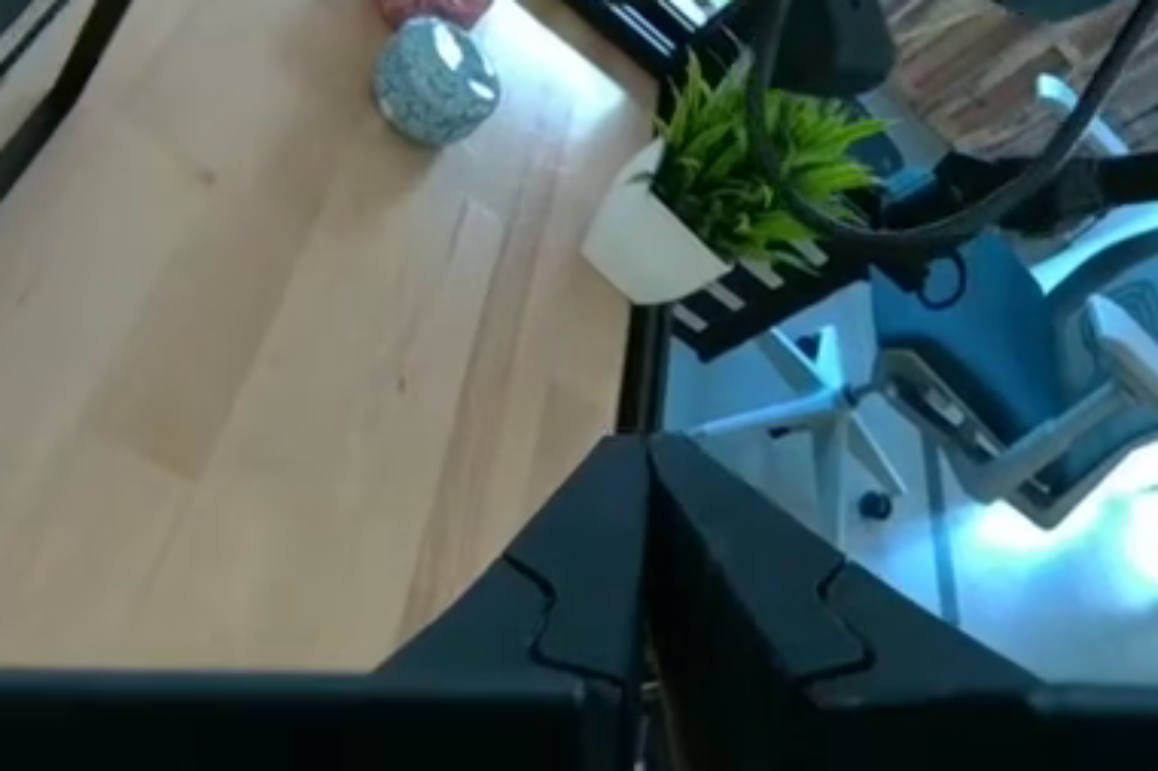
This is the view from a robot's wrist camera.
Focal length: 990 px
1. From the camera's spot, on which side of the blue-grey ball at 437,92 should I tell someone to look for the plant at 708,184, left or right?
right
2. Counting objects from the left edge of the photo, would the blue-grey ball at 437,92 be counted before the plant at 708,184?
yes
